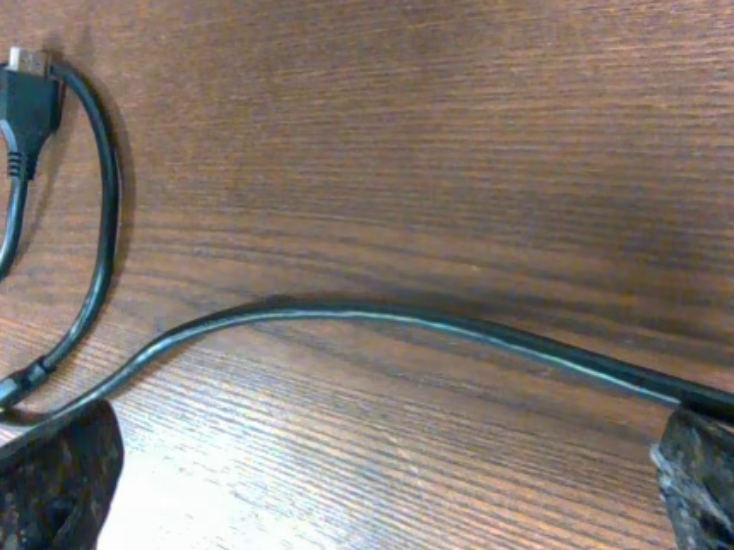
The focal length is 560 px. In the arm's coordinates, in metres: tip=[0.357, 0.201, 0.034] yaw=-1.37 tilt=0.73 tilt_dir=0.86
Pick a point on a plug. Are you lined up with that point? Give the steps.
Plug: at (24, 107)
Going straight down, the gripper lands at: (483, 404)
Gap right in the picture ≈ -0.187 m
Gap up in the picture ≈ 0.102 m
Picture right, in the arm's axes = (cos(yaw), sin(yaw)) = (cos(-1.37), sin(-1.37)) = (0.199, -0.980)
Picture up, in the arm's axes = (-sin(yaw), cos(yaw)) = (0.980, 0.199)
Move = gap right × picture right + gap up × picture up = -0.187 × (0.199, -0.980) + 0.102 × (0.980, 0.199) = (0.063, 0.204) m
Target = tip + move = (0.357, 0.201) + (0.063, 0.204) = (0.420, 0.405) m
Distance to move = √(0.063² + 0.204²) = 0.214 m
Lined up (within 0.02 m)? 0.214 ≥ 0.02, so no
